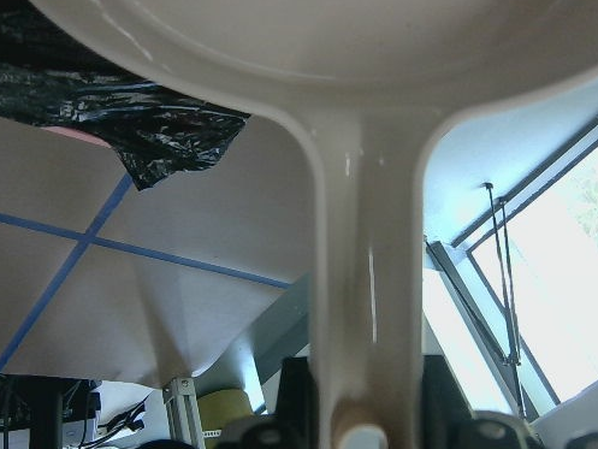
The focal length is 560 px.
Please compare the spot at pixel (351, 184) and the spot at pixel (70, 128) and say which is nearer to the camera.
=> The spot at pixel (351, 184)
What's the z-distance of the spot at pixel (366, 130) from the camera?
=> 6.3 in
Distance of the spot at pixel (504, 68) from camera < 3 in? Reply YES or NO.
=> NO
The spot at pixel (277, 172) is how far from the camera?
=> 20.3 in
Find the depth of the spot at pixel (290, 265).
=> 24.8 in
